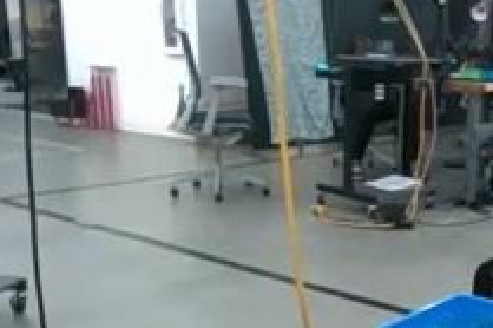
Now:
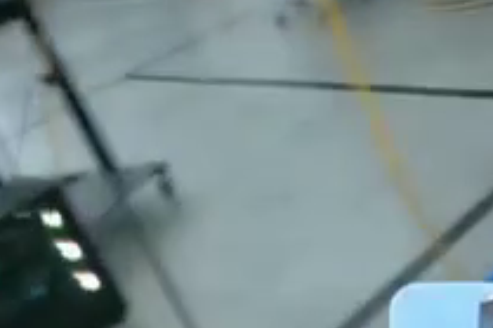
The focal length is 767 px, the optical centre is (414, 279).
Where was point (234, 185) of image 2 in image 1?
[92, 320]
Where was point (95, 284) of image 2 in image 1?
out of view
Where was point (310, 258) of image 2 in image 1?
out of view
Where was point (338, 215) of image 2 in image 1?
out of view
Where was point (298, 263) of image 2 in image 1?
out of view
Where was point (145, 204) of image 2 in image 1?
out of view
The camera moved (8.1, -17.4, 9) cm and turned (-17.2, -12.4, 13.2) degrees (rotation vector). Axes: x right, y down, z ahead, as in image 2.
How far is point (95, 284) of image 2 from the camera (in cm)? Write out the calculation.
Match in image 1: out of view, so can't triangulate
Depth ≈ 237.3 cm
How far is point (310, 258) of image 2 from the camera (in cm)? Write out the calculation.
Match in image 1: out of view, so can't triangulate
Depth ≈ 239.5 cm
